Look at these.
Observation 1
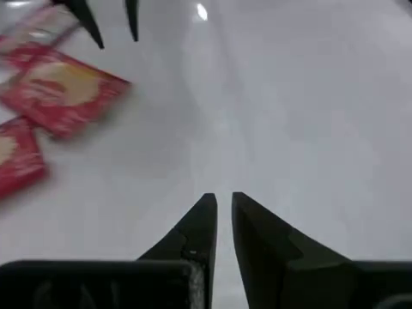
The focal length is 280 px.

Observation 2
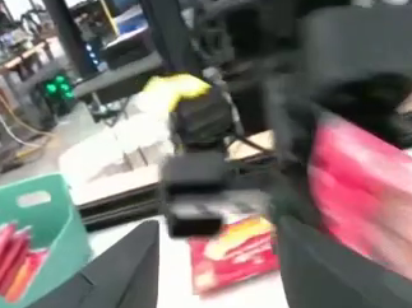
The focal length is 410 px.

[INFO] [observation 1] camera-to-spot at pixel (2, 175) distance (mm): 252
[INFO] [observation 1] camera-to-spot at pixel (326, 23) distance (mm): 382
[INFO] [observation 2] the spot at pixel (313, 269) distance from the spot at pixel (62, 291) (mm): 48
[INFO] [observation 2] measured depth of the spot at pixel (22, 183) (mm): 603
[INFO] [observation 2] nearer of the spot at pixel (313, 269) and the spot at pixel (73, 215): spot at pixel (313, 269)
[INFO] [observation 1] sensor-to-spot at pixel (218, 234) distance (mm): 223
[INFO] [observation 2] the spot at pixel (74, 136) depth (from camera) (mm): 3978
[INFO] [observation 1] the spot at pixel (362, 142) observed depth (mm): 265
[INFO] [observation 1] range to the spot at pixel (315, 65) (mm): 334
